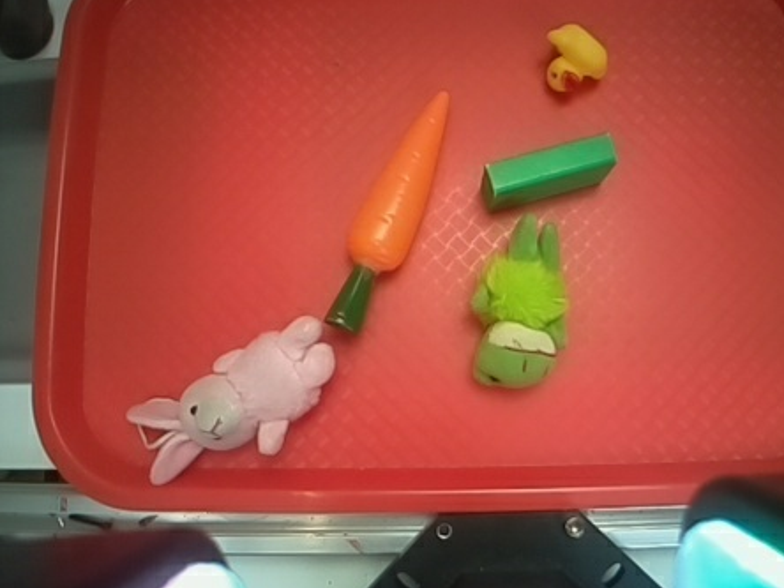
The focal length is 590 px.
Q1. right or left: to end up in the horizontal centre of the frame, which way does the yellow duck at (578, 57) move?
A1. left

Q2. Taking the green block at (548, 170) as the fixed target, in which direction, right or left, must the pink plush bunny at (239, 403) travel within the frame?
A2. right

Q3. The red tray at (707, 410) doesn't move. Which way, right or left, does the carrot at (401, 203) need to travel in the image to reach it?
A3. right

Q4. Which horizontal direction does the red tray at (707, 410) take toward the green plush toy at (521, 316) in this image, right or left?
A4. left

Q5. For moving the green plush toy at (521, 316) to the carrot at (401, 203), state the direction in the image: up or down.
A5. up

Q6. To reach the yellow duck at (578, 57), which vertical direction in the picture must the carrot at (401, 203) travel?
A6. up

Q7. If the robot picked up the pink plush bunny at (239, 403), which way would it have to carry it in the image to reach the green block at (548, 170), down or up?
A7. up

